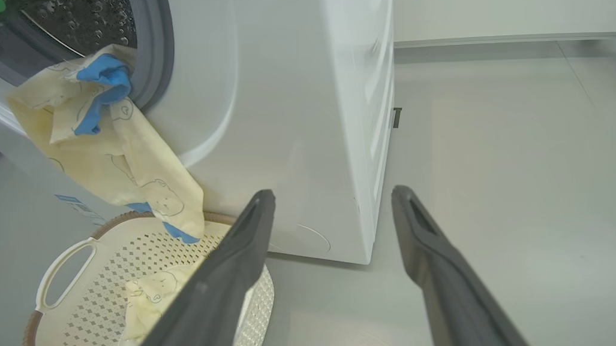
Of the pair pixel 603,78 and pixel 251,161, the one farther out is pixel 603,78.
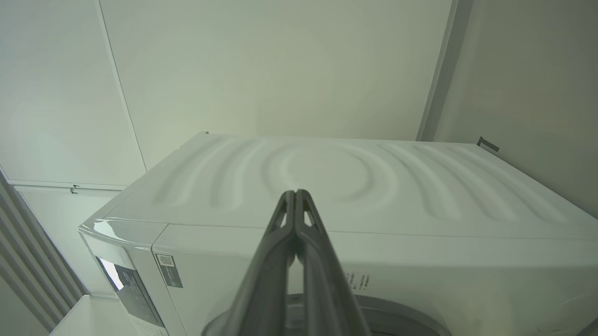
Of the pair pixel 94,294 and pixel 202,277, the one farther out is pixel 94,294.
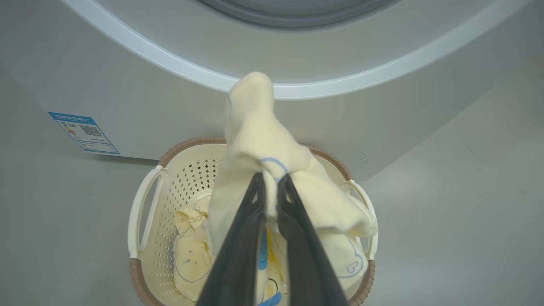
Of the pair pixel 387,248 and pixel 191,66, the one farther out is pixel 387,248.
